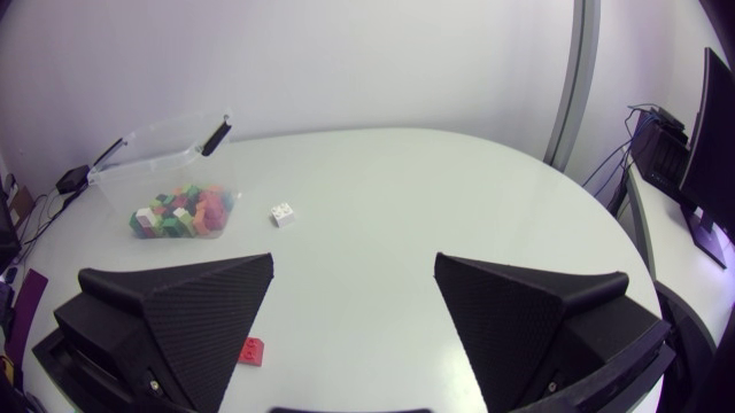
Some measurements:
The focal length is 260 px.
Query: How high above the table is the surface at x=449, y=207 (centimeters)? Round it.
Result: 0 cm
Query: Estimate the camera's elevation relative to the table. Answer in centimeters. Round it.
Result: 30 cm
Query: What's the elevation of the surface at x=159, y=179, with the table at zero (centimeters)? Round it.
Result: 14 cm
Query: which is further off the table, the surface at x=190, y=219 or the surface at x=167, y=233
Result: the surface at x=190, y=219
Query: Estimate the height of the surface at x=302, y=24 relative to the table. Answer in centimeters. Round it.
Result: 30 cm
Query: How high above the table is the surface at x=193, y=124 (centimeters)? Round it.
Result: 16 cm
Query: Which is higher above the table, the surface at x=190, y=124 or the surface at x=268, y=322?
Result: the surface at x=190, y=124
